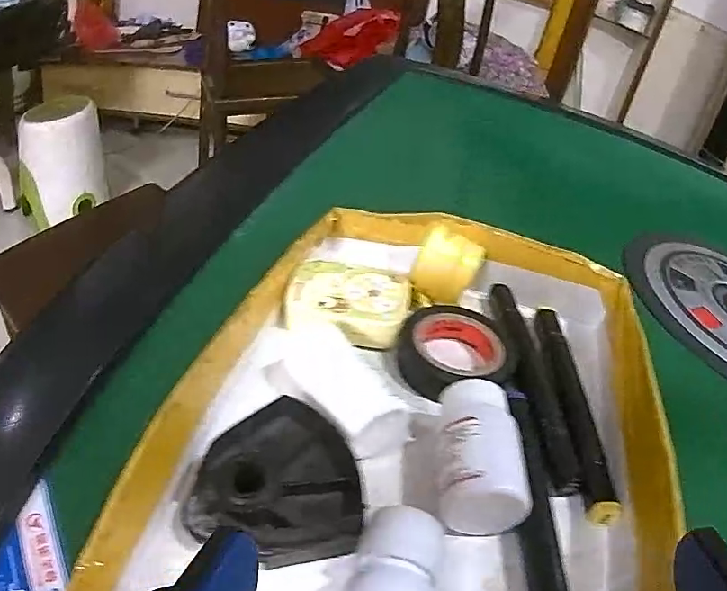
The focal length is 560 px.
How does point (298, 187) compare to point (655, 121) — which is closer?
point (298, 187)

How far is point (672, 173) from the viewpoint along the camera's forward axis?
647 millimetres

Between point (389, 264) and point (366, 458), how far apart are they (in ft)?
0.441

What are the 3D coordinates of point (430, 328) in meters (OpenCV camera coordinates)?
(0.035, 0.018, 0.290)

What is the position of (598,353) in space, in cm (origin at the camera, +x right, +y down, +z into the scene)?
(13.5, 3.2, 29.7)

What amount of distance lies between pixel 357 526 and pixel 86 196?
177.7cm

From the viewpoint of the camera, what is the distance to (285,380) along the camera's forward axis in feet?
0.837

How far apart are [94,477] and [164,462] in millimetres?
46

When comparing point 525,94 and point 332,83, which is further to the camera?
point 525,94

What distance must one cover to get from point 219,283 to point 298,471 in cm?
15.5

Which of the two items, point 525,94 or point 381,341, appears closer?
point 381,341

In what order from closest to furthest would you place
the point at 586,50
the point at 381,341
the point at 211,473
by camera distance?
the point at 211,473 < the point at 381,341 < the point at 586,50

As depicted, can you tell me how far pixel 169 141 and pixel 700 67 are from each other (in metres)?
2.326

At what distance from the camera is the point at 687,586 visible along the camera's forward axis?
0.080 metres

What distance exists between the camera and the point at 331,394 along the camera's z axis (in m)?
0.227

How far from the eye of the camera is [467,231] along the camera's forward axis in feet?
1.067

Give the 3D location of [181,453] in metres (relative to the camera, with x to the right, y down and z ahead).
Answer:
(-0.074, 0.060, 0.206)

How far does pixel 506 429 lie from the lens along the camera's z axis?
213mm

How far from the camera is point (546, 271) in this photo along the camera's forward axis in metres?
0.322

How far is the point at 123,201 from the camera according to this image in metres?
0.916

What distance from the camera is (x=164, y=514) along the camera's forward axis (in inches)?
7.53

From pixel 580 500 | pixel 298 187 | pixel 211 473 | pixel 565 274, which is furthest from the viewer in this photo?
pixel 298 187

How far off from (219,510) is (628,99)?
2348 millimetres
